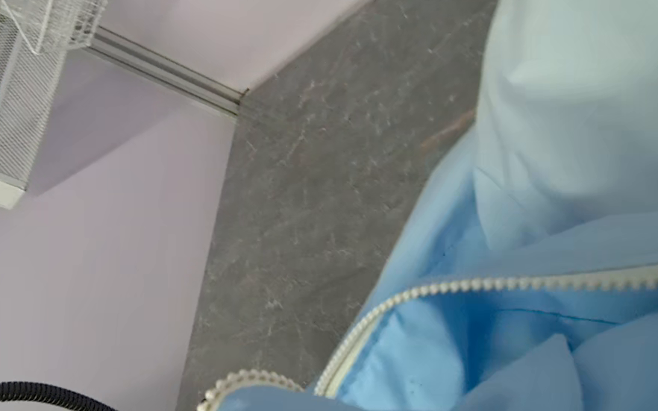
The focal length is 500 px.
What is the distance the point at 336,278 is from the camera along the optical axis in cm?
47.7

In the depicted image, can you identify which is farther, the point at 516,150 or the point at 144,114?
the point at 144,114

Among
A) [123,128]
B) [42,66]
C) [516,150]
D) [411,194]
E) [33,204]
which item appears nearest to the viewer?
[516,150]

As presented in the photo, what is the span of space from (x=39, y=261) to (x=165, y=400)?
0.266 metres

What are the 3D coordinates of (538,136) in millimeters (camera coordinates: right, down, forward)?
(89, -28, 260)

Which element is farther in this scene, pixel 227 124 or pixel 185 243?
pixel 227 124

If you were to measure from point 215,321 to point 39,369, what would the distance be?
0.251m

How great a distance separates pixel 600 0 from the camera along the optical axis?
0.806 feet

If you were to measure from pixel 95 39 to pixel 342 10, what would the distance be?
0.371 metres

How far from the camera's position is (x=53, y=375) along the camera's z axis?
0.613 metres

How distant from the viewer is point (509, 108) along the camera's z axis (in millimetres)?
271

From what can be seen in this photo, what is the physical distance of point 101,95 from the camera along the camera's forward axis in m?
0.732

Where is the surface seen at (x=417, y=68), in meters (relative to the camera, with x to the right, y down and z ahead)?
(0.070, -0.111, 0.479)

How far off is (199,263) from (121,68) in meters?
0.320

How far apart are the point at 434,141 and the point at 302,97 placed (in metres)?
0.246

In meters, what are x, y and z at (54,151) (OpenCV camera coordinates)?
(-0.404, -0.077, 0.673)

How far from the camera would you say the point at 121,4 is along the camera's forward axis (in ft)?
2.227

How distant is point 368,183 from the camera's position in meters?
0.483

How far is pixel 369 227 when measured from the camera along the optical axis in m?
0.465

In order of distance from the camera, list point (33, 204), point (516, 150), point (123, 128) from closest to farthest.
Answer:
1. point (516, 150)
2. point (33, 204)
3. point (123, 128)

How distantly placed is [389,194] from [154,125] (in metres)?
0.470

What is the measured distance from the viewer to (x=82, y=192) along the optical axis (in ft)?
2.250

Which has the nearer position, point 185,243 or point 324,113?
point 324,113
